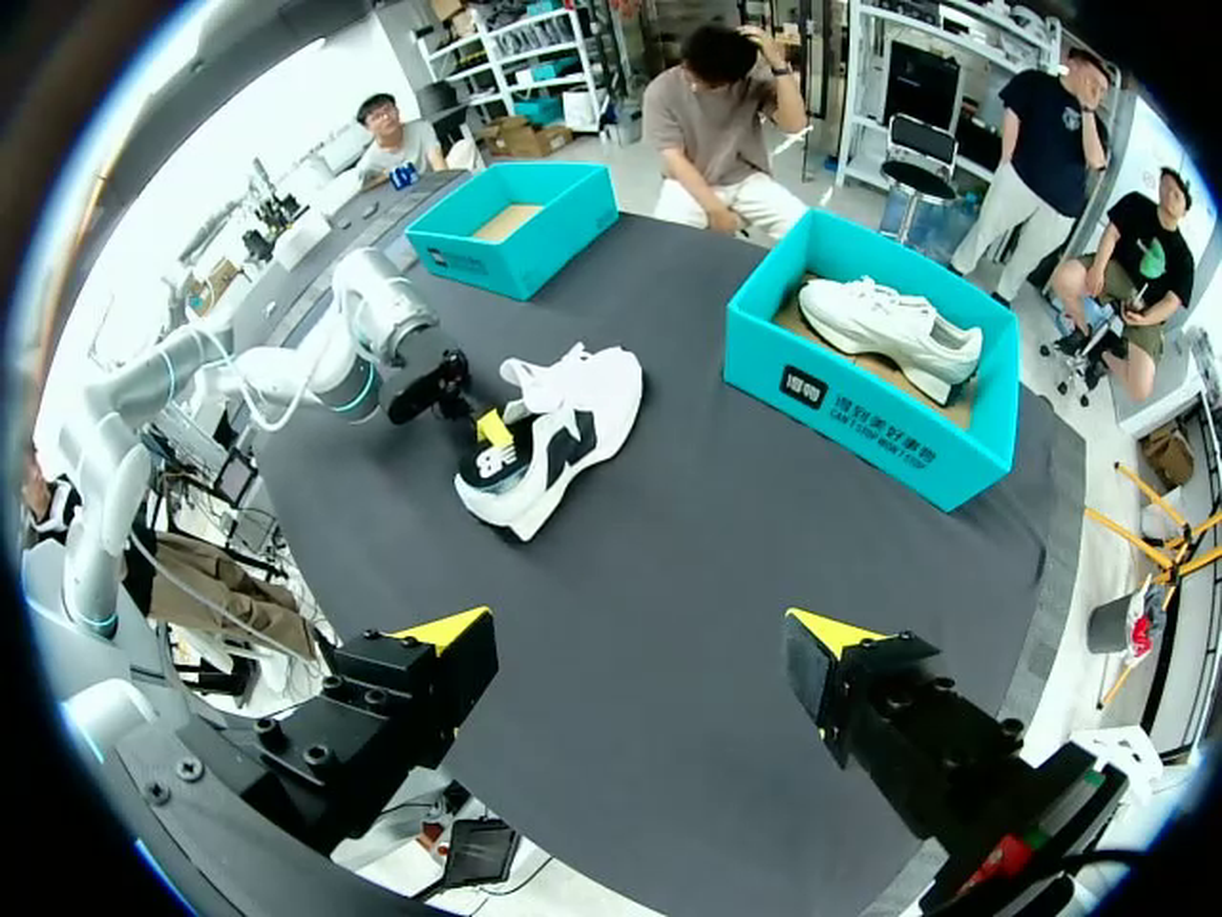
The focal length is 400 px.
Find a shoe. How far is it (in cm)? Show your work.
Pixel: (569, 421)
Edge pixels: (502, 415), (606, 459)
Size in pixels = √((606 - 502)² + (459 - 415)²) = 113 px
Real size ≈ 14.1 cm
Depth = focal length × real size / size in pixels = 400 × 14.1 / 113 = 49.9 cm
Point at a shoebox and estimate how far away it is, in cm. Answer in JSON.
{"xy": [951, 449], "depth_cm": 34.0}
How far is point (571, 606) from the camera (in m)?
0.449
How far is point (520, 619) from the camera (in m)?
0.449
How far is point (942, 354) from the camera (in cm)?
41.1
